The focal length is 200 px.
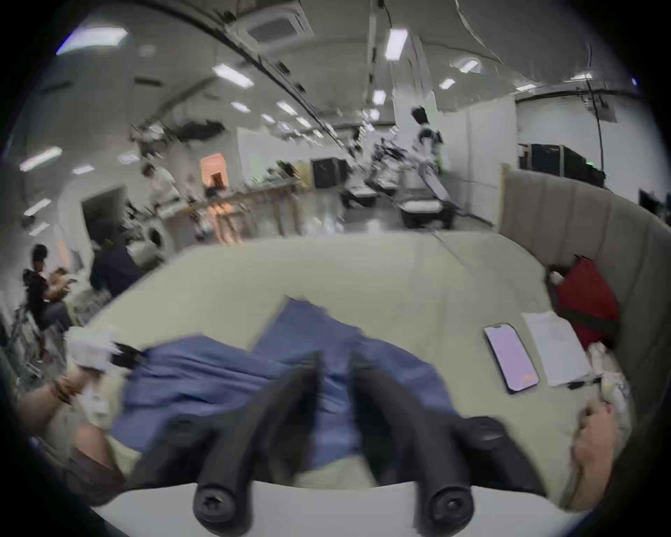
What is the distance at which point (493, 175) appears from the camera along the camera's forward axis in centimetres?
187.2

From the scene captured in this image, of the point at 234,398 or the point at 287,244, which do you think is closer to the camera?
the point at 234,398

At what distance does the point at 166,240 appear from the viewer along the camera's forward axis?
2015mm

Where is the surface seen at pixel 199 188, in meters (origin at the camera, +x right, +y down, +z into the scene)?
(-5.296, -3.106, 6.135)

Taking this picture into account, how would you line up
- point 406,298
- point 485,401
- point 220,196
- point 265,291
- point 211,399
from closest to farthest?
point 485,401, point 211,399, point 406,298, point 265,291, point 220,196

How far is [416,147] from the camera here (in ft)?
6.531

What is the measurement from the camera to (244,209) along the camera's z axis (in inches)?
113.03

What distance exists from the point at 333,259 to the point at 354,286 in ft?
0.674

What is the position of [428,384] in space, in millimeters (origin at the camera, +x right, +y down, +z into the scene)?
(148, 184, 259)

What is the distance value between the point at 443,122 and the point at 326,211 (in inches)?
114.94

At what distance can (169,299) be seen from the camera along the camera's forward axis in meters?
0.597

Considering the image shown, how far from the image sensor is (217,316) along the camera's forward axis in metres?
0.488

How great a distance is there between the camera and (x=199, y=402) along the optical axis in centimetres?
24.8

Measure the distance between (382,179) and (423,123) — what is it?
2.734 metres

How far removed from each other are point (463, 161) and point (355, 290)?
3.290 metres

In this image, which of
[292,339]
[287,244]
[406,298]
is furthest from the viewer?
[287,244]

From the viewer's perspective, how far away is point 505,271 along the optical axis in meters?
0.505

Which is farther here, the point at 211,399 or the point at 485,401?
the point at 211,399

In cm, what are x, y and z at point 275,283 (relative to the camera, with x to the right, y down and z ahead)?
(-19.4, 4.9, 62.3)

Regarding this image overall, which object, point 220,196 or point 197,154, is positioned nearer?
point 220,196

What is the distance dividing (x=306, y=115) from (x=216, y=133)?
137.49 inches

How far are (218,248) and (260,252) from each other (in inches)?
15.24

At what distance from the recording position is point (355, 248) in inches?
32.10
